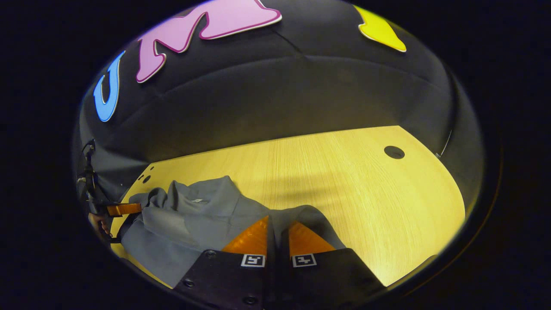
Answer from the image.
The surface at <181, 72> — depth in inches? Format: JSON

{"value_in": 7.0}

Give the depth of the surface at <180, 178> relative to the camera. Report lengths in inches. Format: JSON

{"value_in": 13.0}

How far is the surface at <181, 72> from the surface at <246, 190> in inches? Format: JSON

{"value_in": 12.3}

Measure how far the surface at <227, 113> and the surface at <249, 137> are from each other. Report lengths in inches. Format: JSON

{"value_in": 3.8}

